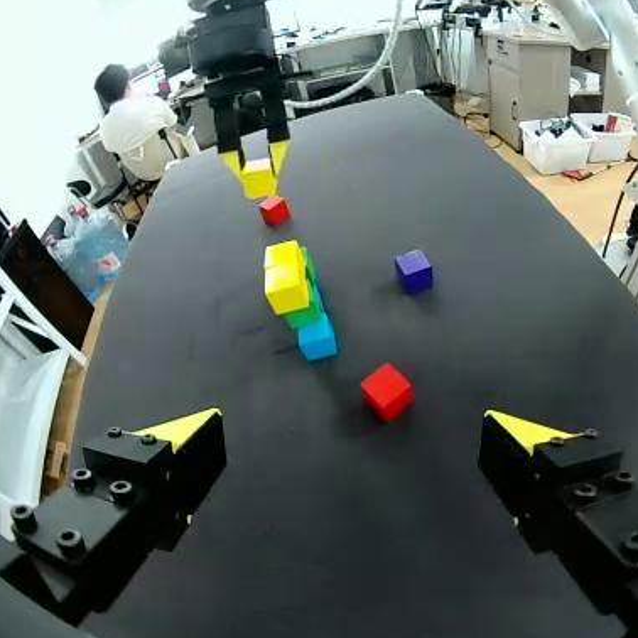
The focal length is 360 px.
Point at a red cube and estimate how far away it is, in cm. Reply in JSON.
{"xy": [389, 392], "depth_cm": 27.2}
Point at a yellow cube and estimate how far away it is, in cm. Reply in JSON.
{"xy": [257, 176], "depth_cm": 33.7}
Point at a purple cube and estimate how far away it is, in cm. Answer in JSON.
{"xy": [414, 270], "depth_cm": 35.5}
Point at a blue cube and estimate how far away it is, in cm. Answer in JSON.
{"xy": [318, 341], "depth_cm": 32.2}
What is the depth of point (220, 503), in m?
0.25
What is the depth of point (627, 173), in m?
1.66
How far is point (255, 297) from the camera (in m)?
0.42
